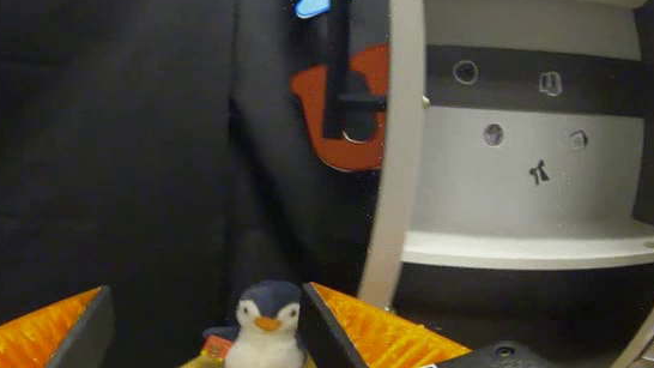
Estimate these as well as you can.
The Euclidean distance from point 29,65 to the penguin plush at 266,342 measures 64.8 cm.
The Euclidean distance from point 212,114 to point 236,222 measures 37.9 cm.
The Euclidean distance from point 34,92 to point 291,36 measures 73.1 cm.
